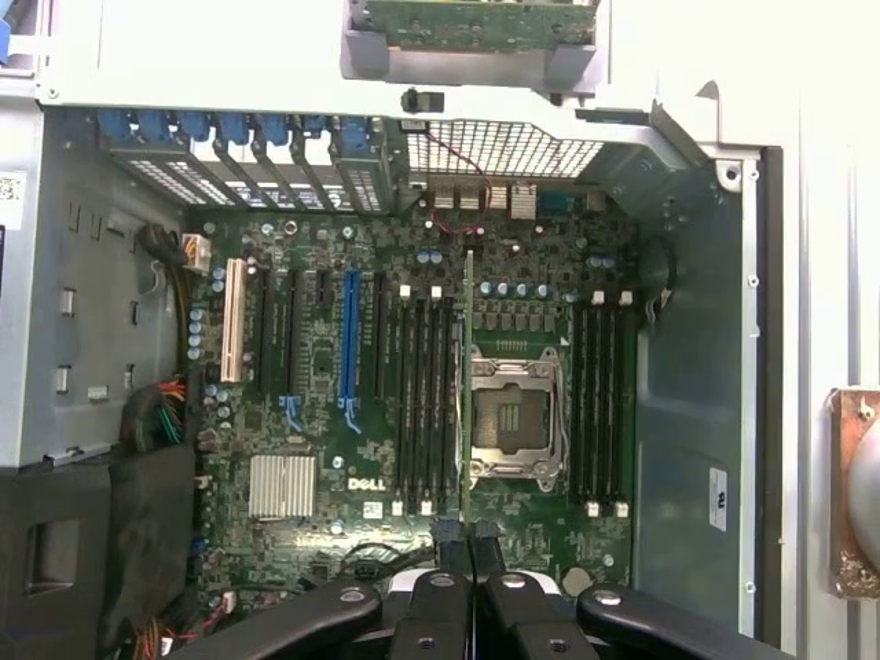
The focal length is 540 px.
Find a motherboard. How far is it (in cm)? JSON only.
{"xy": [327, 316], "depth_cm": 38.8}
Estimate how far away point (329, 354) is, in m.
0.387
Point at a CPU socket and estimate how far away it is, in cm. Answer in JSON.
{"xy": [520, 440], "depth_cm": 38.5}
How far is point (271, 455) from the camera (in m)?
0.377
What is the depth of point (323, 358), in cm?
38.7
